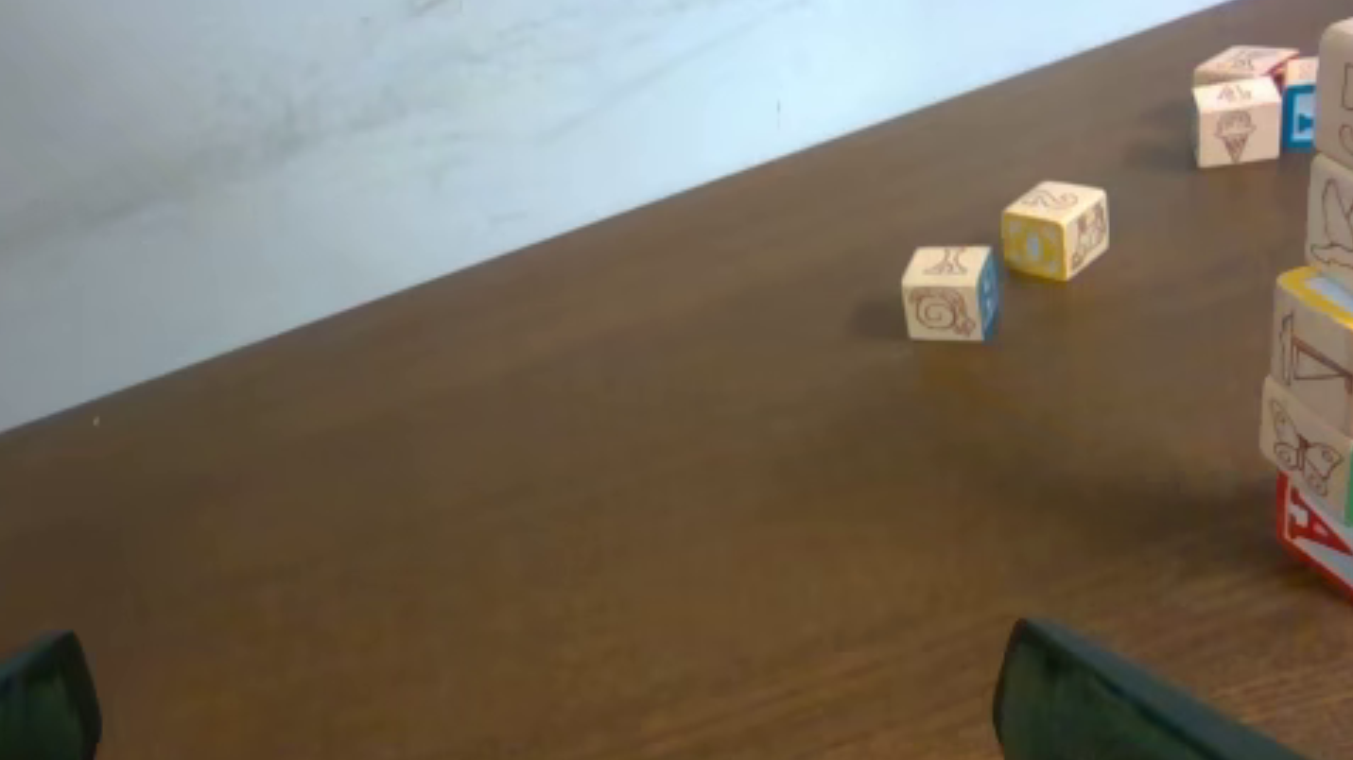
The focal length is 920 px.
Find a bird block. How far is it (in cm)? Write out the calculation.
Pixel: (1056, 219)
Edge pixels: (1055, 182), (1055, 279)
Span in pixels = 279 - 182 = 97 px
Real span ≈ 4.3 cm
Depth = focal length * real span / span in pixels = 920 * 4.3 / 97 = 40.8 cm
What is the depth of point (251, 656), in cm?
37.3
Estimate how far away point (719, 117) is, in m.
0.596
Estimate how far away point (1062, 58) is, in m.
0.590
